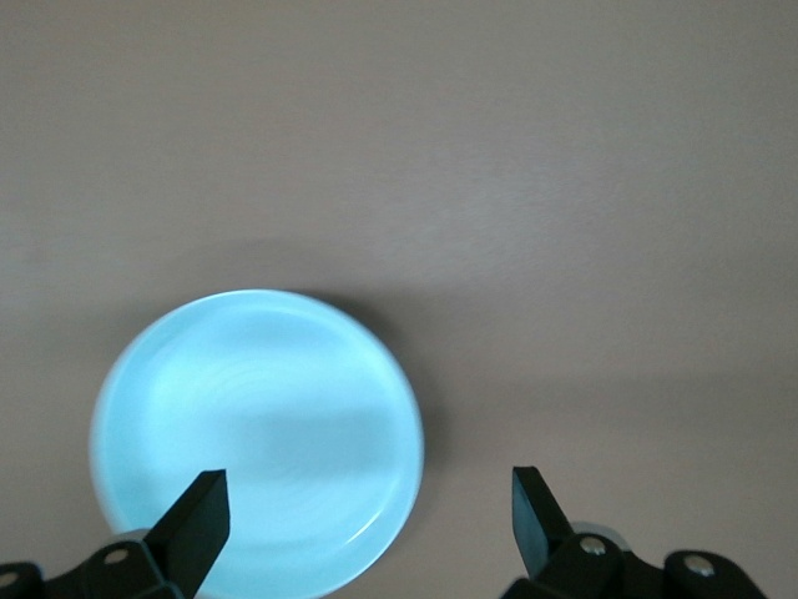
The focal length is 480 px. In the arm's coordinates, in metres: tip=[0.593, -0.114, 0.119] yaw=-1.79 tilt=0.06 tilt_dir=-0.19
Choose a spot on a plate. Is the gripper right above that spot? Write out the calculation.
Plate: pixel (262, 386)
Spot straight below the gripper: (382, 389)
Offset right in the picture ~ -0.072 m
Offset up in the picture ~ 0.002 m
Picture right, in the arm's axes = (cos(yaw), sin(yaw)) = (cos(-1.79), sin(-1.79)) = (-0.217, -0.976)
Picture up, in the arm's axes = (-sin(yaw), cos(yaw)) = (0.976, -0.217)
Move = offset right * picture right + offset up * picture up = -0.072 * (-0.217, -0.976) + 0.002 * (0.976, -0.217) = (0.018, 0.070) m
Goal = tip + move = (0.593, -0.114) + (0.018, 0.070) = (0.611, -0.044) m
Length of the move = sqrt(0.018**2 + 0.070**2) = 0.072 m
Lined up (within 0.02 m)? 0.072 >= 0.02, so no
